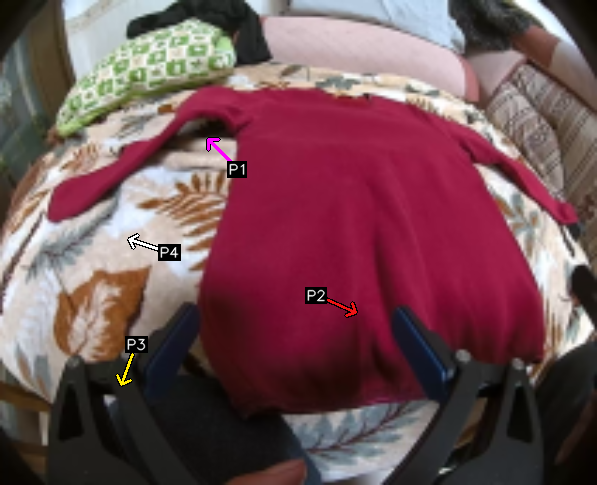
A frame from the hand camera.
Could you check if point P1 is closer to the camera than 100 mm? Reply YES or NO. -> NO.
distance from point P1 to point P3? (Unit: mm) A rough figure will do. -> 260 mm.
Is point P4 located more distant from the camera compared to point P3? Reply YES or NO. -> YES.
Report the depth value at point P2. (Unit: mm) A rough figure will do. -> 131 mm.
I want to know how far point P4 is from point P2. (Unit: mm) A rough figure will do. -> 197 mm.
